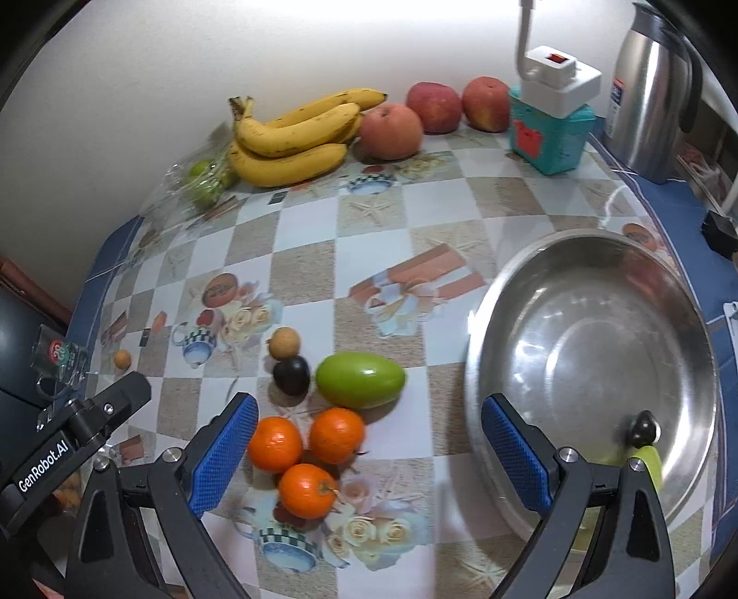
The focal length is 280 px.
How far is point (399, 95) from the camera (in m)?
0.319
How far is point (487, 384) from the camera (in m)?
0.154
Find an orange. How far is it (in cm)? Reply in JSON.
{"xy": [275, 446], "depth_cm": 15.8}
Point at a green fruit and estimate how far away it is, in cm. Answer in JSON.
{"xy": [352, 379], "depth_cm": 16.6}
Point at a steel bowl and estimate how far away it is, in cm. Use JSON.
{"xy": [588, 331], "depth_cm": 16.7}
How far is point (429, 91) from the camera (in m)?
0.264
